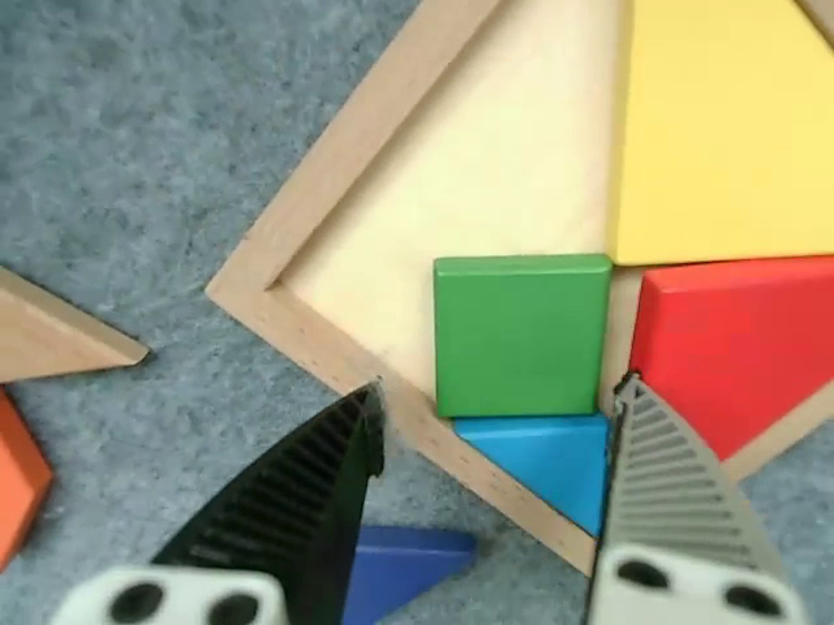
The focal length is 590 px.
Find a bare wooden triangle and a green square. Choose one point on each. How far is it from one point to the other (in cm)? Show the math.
Bare wooden triangle: at (47, 337), depth ≈ 12.9 cm
Green square: at (519, 319), depth ≈ 12.2 cm
Difference in the image plane ≈ 10.2 cm
Depth difference = 12.9 − 12.2 = 0.7 cm
Straight-line distance = √(difference in the image plane² + depth difference²) = √(10.2² + 0.7²) = 10.2 cm
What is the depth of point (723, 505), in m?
0.09
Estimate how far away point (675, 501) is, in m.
0.09
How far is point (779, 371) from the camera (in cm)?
12.5
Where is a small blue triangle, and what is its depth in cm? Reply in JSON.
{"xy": [554, 455], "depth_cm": 13.6}
